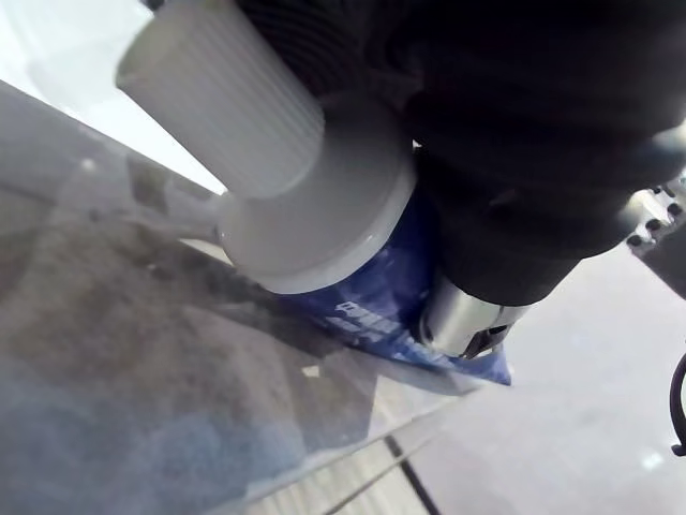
The distance between the lens and the white ribbed cap at pixel (220, 106) is 4.6cm.
The distance of point (263, 353) from the white ribbed cap at pixel (220, 106) is about 5.7cm.
A string stretched from point (202, 452) to point (206, 359) would measure 1.9cm.
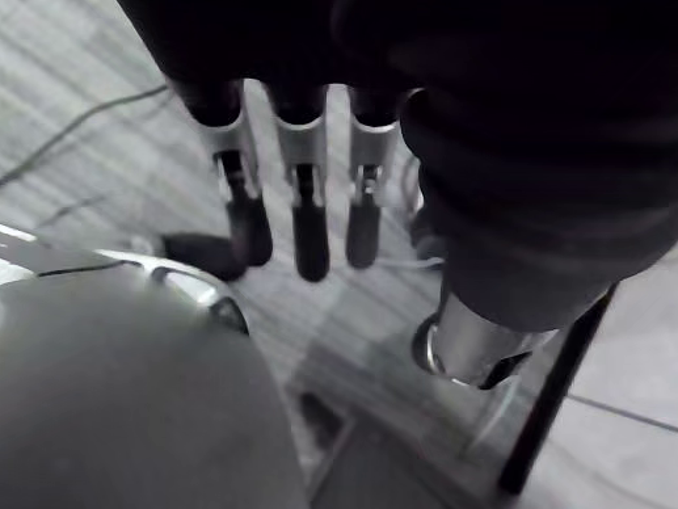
The distance between the lens and the floor at pixel (33, 74) is 53.3cm.
The distance of point (91, 427) from the floor at pixel (33, 74) is about 61.5cm.
A string stretched from point (526, 159) to point (211, 226) would measure 56.5cm.
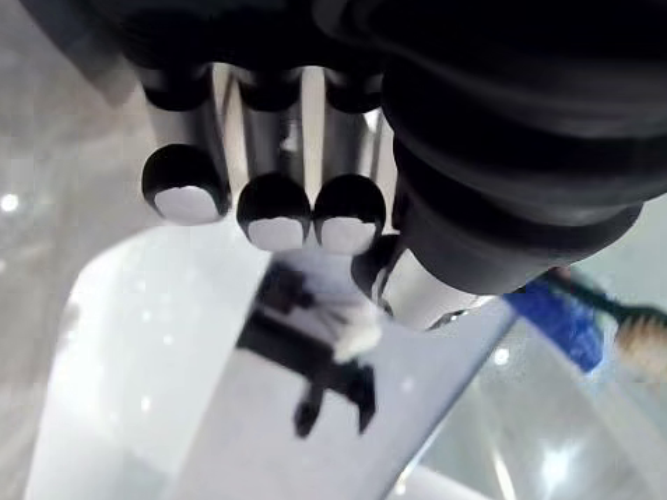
The distance between the lens and point (97, 194) is 17.8cm.
The distance of point (424, 152) from point (97, 194) is about 16.2cm.
A string stretched from point (434, 266) to point (56, 131) would measure 14.2cm.
